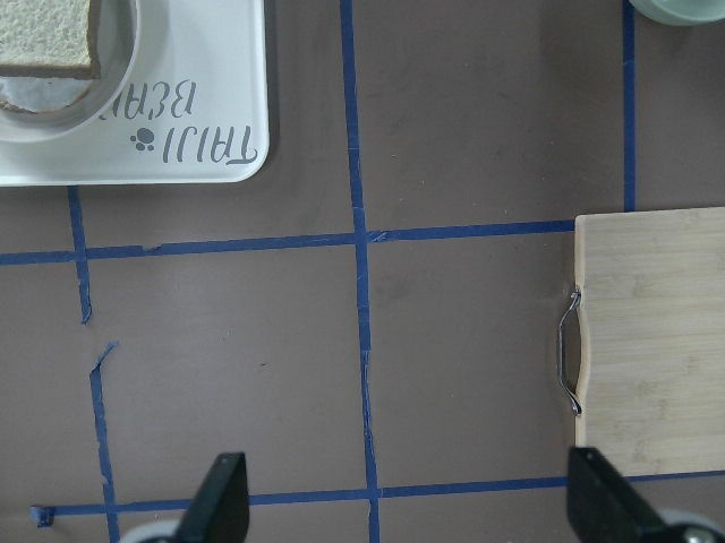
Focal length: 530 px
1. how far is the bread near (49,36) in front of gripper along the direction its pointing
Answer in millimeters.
approx. 251mm
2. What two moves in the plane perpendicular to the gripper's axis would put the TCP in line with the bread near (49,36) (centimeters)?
left: 24.6cm, up: 20.5cm
